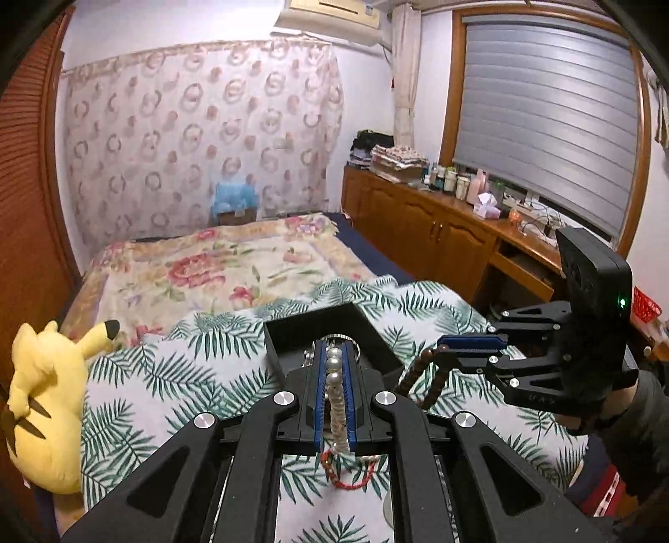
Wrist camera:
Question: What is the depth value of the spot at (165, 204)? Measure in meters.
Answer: 1.60 meters

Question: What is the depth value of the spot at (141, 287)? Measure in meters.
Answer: 0.84 meters

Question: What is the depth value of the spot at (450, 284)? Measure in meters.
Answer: 1.45 meters

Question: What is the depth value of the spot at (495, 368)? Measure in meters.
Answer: 0.15 meters

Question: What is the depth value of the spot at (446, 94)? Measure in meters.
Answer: 1.45 meters

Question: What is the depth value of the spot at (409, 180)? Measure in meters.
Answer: 1.68 meters

